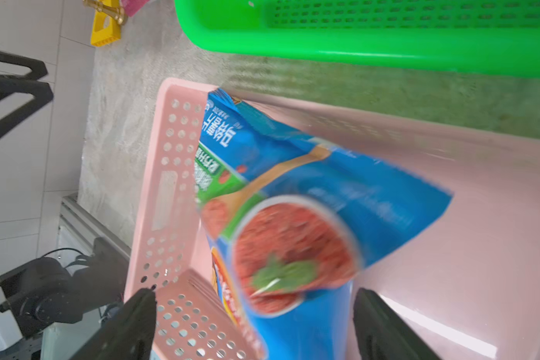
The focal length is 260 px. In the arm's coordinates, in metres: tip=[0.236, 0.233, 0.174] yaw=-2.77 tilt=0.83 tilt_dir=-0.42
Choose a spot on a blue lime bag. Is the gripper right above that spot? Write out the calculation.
Blue lime bag: pixel (308, 209)
Spot straight below the gripper: (372, 229)
Offset right in the image ≈ -0.002 m
Offset up in the image ≈ 0.025 m
Image right, in the arm's axes = (cos(yaw), sin(yaw)) = (cos(-2.77), sin(-2.77)) = (-0.932, -0.363)
Image up, in the arm's axes = (-sin(yaw), cos(yaw)) = (0.363, -0.932)
Move = offset right × image right + offset up × image up = -0.002 × (-0.932, -0.363) + 0.025 × (0.363, -0.932) = (0.011, -0.023) m
New position = tip + move = (0.236, 0.233) + (0.011, -0.023) = (0.247, 0.210) m
Length of the move = √(0.011² + (-0.023)²) = 0.025 m
Lined up (within 0.02 m)? 0.025 ≥ 0.02, so no
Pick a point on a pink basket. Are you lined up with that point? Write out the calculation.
Pink basket: pixel (511, 285)
Spot straight below the gripper: (372, 229)
Offset right in the image ≈ 0.084 m
Offset up in the image ≈ -0.023 m
Image right, in the arm's axes = (cos(yaw), sin(yaw)) = (cos(-2.77), sin(-2.77)) = (-0.932, -0.363)
Image up, in the arm's axes = (-sin(yaw), cos(yaw)) = (0.363, -0.932)
Move = offset right × image right + offset up × image up = 0.084 × (-0.932, -0.363) + (-0.023) × (0.363, -0.932) = (-0.087, -0.009) m
New position = tip + move = (0.236, 0.233) + (-0.087, -0.009) = (0.149, 0.224) m
Length of the move = √((-0.087)² + (-0.009)²) = 0.087 m
Lined up (within 0.02 m)? 0.087 ≥ 0.02, so no
